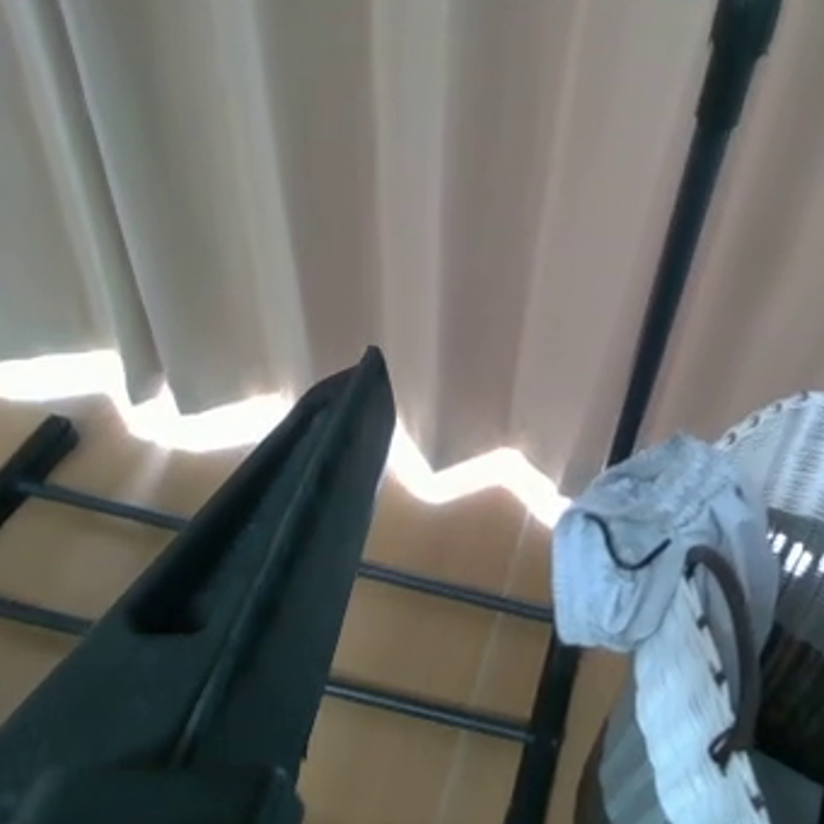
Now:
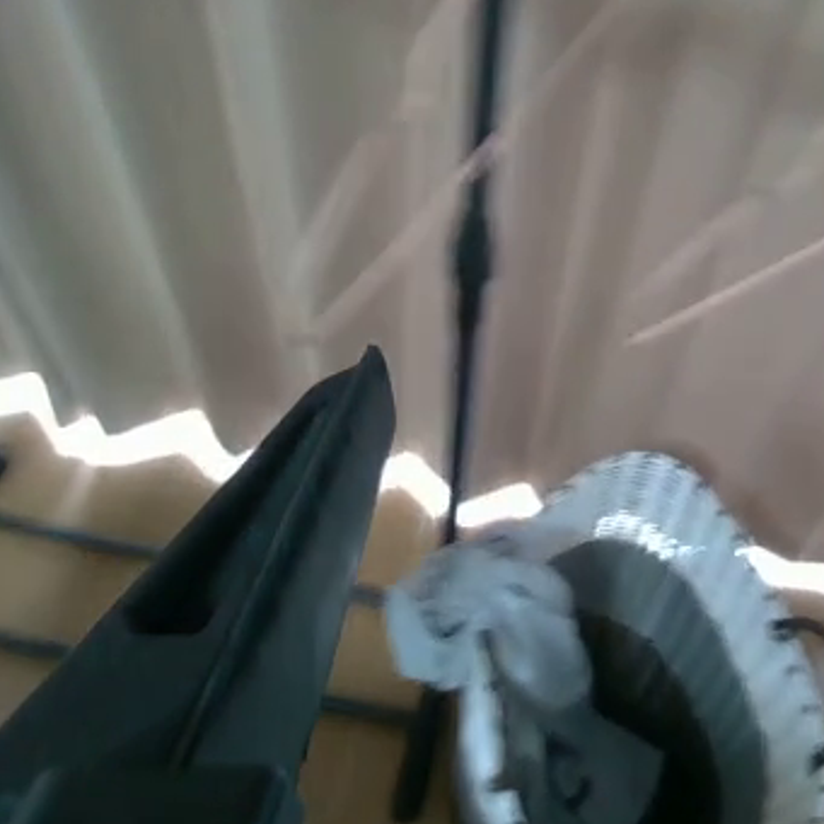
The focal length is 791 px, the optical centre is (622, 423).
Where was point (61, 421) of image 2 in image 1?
[134, 400]
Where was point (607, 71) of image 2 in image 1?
out of view
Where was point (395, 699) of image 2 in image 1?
[505, 715]
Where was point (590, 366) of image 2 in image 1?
[734, 332]
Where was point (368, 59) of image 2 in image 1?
out of view
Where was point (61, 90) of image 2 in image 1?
out of view
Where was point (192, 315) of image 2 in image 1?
[306, 254]
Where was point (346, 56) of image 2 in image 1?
out of view
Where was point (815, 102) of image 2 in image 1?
out of view
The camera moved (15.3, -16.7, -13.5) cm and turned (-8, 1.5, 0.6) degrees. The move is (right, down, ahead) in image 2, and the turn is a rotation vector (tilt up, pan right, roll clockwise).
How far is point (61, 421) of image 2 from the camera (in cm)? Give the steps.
Match in image 1: (134, 400)
Lens distortion: too large to triangulate
Depth by eye ≈ 113.3 cm
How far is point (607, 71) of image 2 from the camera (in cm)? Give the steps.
Match in image 1: out of view, so can't triangulate
Depth by eye ≈ 73.2 cm
